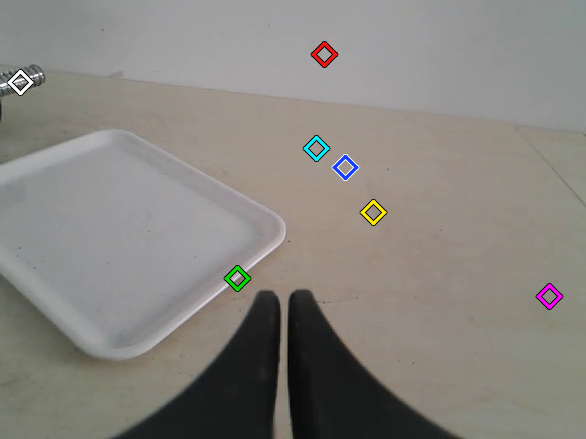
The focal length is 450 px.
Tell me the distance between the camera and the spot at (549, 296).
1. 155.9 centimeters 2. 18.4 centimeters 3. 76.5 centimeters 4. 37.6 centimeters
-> 4. 37.6 centimeters
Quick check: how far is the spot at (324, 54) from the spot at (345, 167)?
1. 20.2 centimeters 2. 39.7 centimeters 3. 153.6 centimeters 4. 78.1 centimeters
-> 1. 20.2 centimeters
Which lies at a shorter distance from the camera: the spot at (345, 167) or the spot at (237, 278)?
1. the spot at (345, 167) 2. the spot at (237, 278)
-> 2. the spot at (237, 278)
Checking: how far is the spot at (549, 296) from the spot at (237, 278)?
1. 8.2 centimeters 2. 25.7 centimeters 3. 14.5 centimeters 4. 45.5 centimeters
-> 2. 25.7 centimeters
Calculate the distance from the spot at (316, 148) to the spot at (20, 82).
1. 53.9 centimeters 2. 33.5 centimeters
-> 2. 33.5 centimeters
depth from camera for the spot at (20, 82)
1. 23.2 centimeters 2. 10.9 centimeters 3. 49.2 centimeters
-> 3. 49.2 centimeters
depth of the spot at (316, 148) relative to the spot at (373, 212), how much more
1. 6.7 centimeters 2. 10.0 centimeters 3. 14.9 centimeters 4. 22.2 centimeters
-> 2. 10.0 centimeters
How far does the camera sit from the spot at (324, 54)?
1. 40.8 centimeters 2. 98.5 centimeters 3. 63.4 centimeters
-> 3. 63.4 centimeters
